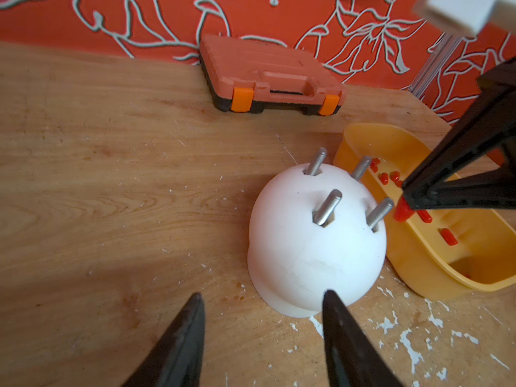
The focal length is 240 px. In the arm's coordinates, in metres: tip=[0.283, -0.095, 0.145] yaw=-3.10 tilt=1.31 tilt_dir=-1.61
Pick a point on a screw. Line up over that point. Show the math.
Screw: pixel (334, 198)
Spot straight below the gripper: (216, 371)
Offset right in the image ≈ 0.049 m
Offset up in the image ≈ 0.063 m
Image right, in the arm's axes = (cos(yaw), sin(yaw)) = (cos(-3.10), sin(-3.10)) = (-0.999, -0.042)
Image up, in the arm's axes = (-sin(yaw), cos(yaw)) = (0.042, -0.999)
Move = offset right × image right + offset up × image up = 0.049 × (-0.999, -0.042) + 0.063 × (0.042, -0.999) = (-0.046, -0.065) m
New position = tip + move = (0.283, -0.095) + (-0.046, -0.065) = (0.237, -0.160) m
Distance to move = √((-0.046)² + (-0.065)²) = 0.080 m
Lined up before moving (within 0.02 m)? 0.080 ≥ 0.02, so no
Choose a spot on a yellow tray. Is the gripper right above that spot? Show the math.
Yellow tray: pixel (490, 260)
Spot straight below the gripper: (216, 371)
Offset right in the image ≈ 0.329 m
Offset up in the image ≈ 0.110 m
Image right, in the arm's axes = (cos(yaw), sin(yaw)) = (cos(-3.10), sin(-3.10)) = (-0.999, -0.042)
Image up, in the arm's axes = (-sin(yaw), cos(yaw)) = (0.042, -0.999)
Move = offset right × image right + offset up × image up = 0.329 × (-0.999, -0.042) + 0.110 × (0.042, -0.999) = (-0.324, -0.124) m
New position = tip + move = (0.283, -0.095) + (-0.324, -0.124) = (-0.041, -0.219) m
Distance to move = √((-0.324)² + (-0.124)²) = 0.347 m
Lined up (within 0.02 m)? 0.347 ≥ 0.02, so no
